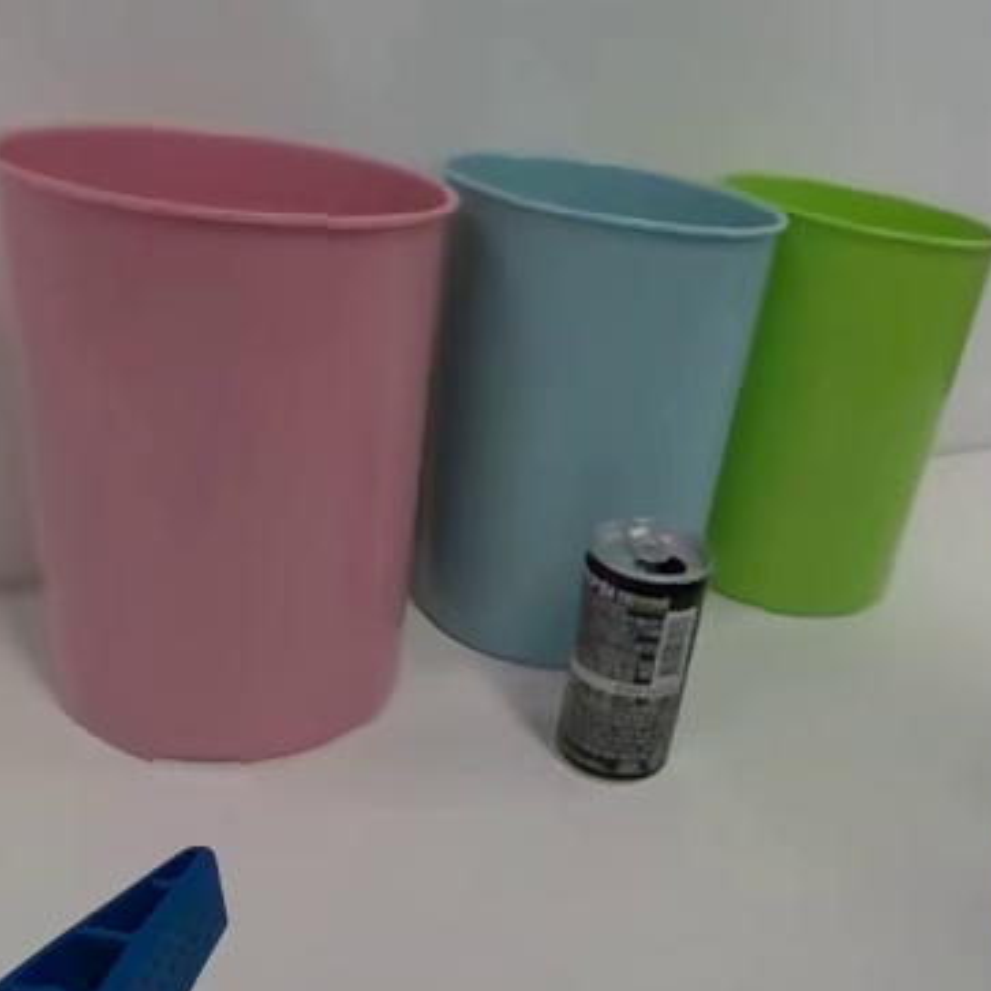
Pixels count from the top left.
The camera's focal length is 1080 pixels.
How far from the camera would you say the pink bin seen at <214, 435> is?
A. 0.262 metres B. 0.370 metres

B. 0.370 metres

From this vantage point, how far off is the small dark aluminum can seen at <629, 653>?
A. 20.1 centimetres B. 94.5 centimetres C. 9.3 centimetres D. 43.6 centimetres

D. 43.6 centimetres

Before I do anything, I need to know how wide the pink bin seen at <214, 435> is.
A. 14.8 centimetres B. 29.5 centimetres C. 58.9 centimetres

A. 14.8 centimetres

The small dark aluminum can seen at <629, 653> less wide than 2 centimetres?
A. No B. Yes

A. No

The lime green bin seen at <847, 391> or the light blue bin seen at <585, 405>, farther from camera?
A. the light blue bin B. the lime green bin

B. the lime green bin

